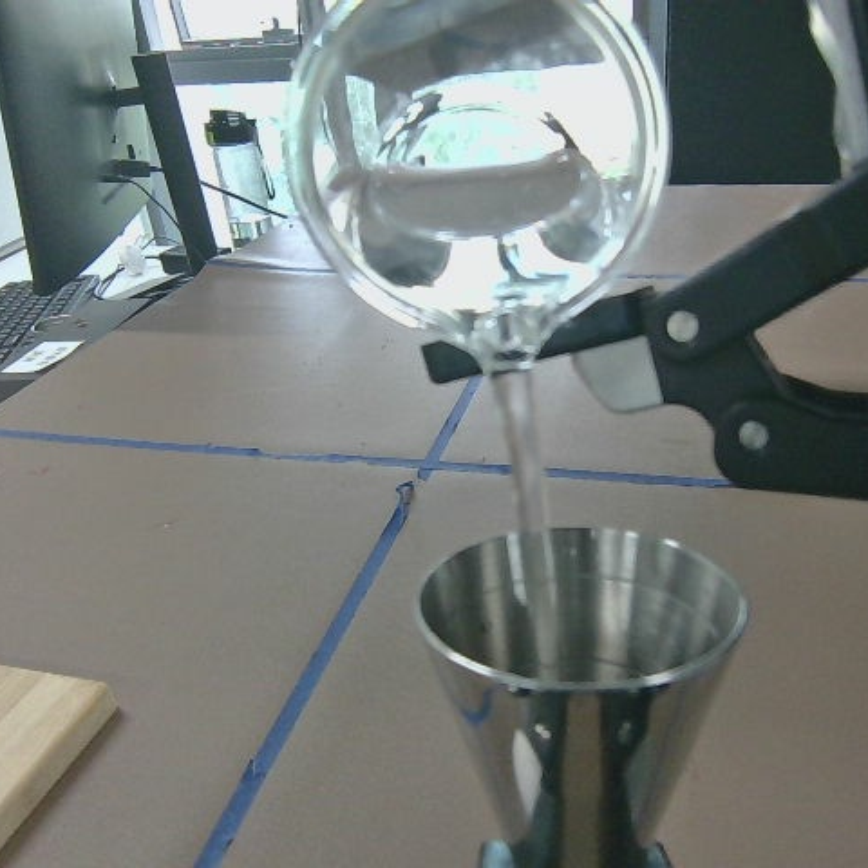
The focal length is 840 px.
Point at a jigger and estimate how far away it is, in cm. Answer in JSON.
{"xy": [577, 722], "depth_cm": 17.4}
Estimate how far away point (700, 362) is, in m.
0.17
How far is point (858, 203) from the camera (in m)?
0.15
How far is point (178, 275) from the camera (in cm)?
115.9
